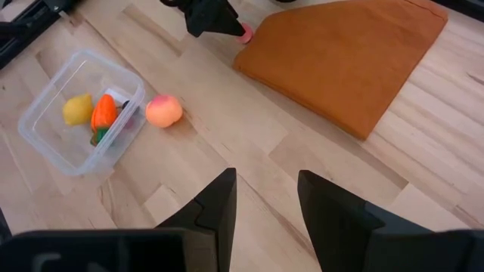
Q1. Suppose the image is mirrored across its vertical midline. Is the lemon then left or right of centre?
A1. right

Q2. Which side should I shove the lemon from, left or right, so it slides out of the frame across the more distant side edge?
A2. left

